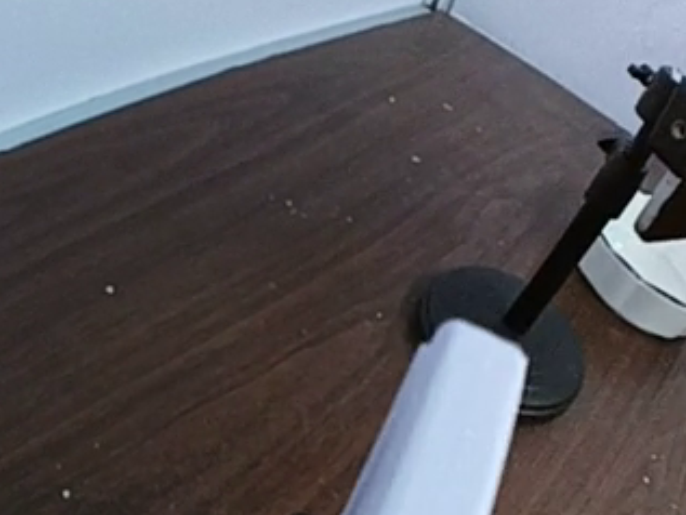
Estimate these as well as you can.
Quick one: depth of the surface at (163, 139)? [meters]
~0.483 meters
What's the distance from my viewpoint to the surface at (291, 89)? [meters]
~0.587 meters
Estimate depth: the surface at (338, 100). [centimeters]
~59.7 centimeters
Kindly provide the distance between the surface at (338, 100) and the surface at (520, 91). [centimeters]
~24.1 centimeters
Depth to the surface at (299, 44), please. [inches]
~26.5 inches
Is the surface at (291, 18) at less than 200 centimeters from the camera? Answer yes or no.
yes
